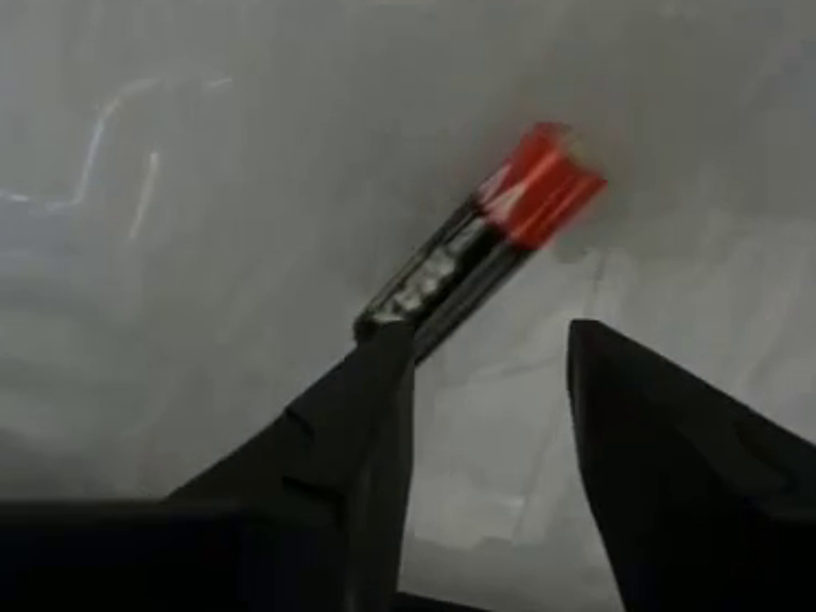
**Question:** In a straight line, how far is the single loose battery at (479, 242) from the fingertips in centimetres? No need to be exact.
**Answer:** 2

